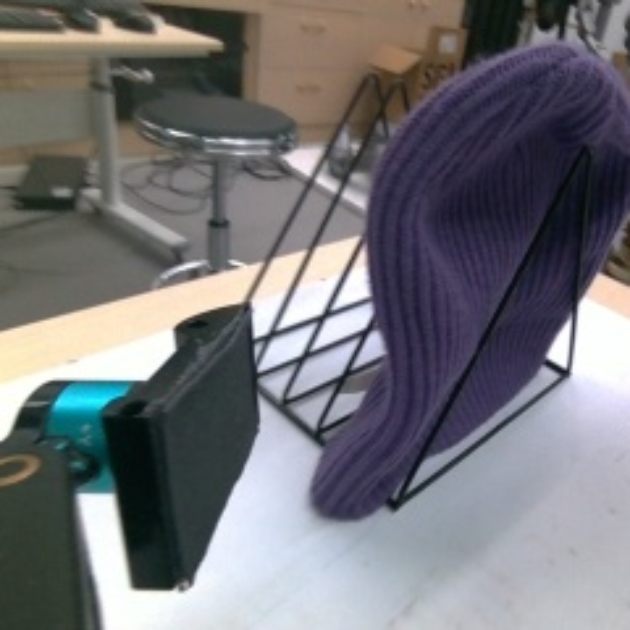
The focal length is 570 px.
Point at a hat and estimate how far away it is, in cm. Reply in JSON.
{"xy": [492, 248], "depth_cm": 26.8}
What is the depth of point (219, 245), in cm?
131.2
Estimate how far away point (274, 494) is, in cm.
28.9
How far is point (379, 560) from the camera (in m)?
0.27
